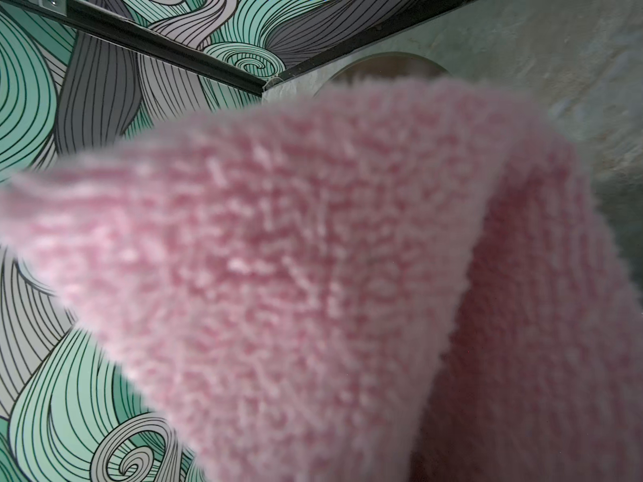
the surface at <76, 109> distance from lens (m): 0.455
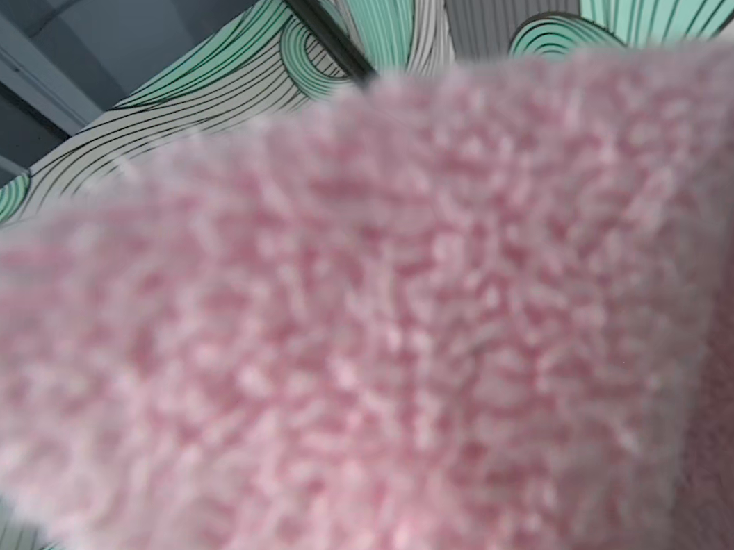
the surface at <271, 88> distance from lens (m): 0.761
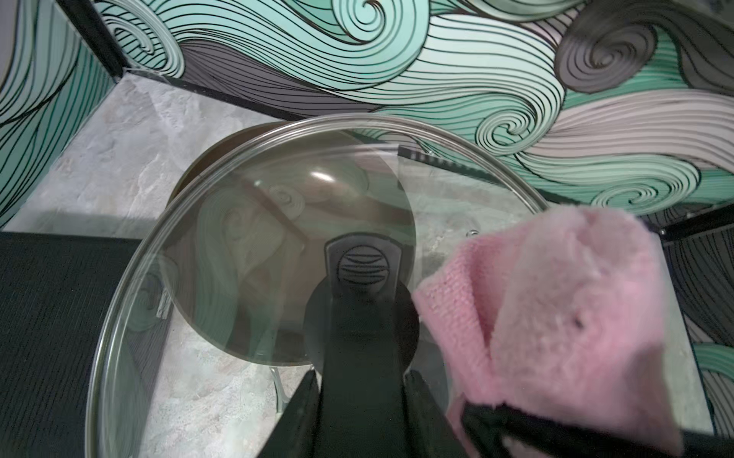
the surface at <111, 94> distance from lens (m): 0.447
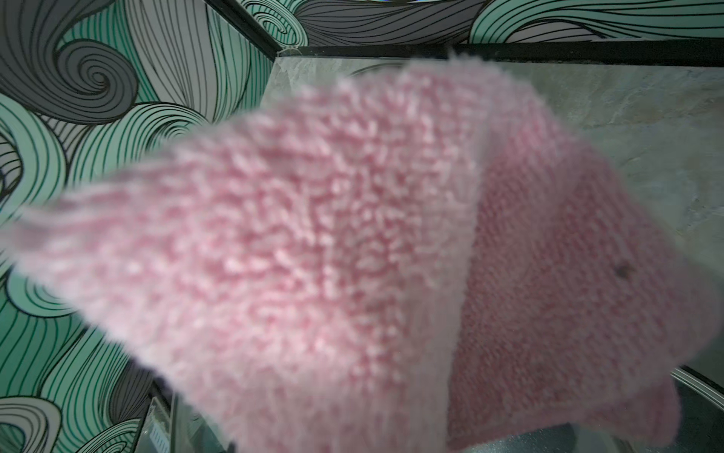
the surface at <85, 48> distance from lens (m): 0.387
